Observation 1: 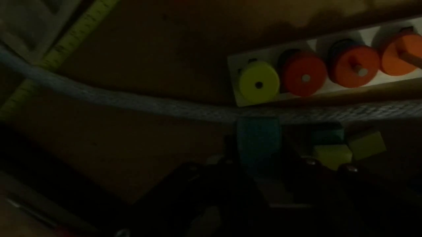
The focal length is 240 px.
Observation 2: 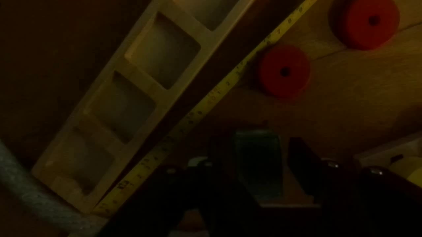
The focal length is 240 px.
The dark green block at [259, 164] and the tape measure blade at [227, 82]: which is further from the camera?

It would be the tape measure blade.

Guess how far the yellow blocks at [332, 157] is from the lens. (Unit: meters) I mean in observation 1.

About 0.243 m.

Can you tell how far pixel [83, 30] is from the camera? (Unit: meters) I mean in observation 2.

Around 0.181 m.

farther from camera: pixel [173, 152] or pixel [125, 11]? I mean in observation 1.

The farther one is pixel [173, 152].

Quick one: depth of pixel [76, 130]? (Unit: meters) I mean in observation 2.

About 0.182 m from the camera.

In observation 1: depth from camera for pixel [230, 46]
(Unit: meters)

0.239 m or so.

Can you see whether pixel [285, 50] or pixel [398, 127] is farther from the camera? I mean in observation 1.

My answer is pixel [398, 127].

